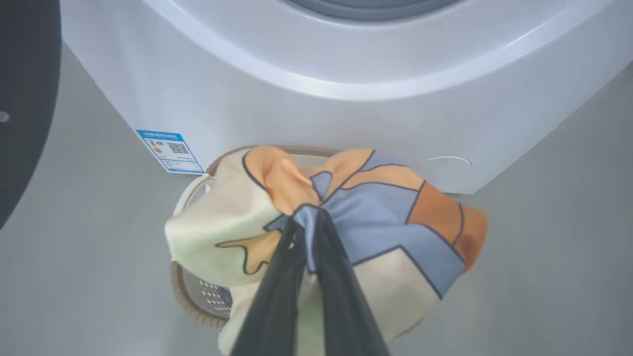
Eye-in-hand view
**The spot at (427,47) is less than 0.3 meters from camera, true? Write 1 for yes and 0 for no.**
1

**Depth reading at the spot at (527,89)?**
0.246 meters

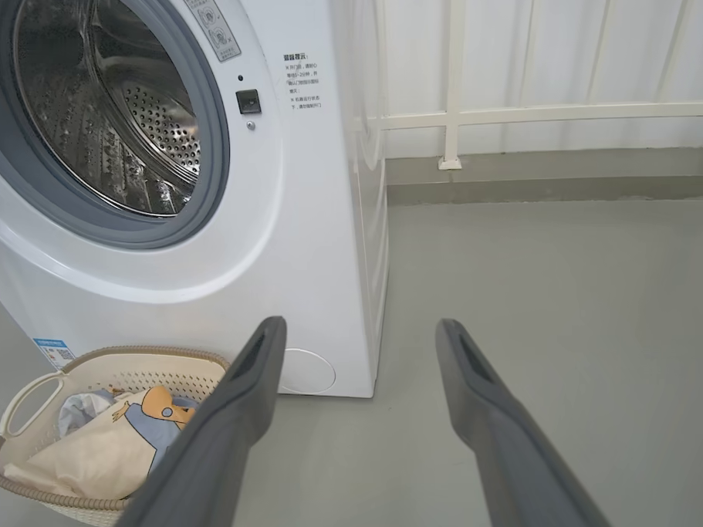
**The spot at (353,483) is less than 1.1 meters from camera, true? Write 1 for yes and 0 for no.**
1

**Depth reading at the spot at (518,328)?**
0.688 meters

